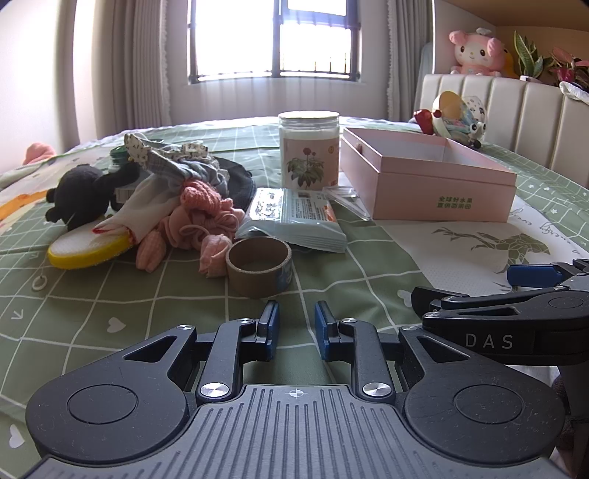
Along the camera's viewing axis, the point at (x=211, y=371) is 68 millimetres out.
The segment joining the point at (x=131, y=310) and the point at (x=201, y=176) has a length of 126 millimetres.
Measured in 3D, the distance from the point at (x=415, y=406) to the point at (x=236, y=101) is 2286 millimetres.
The estimated depth of the point at (x=236, y=101) from the camera is 1958 millimetres.
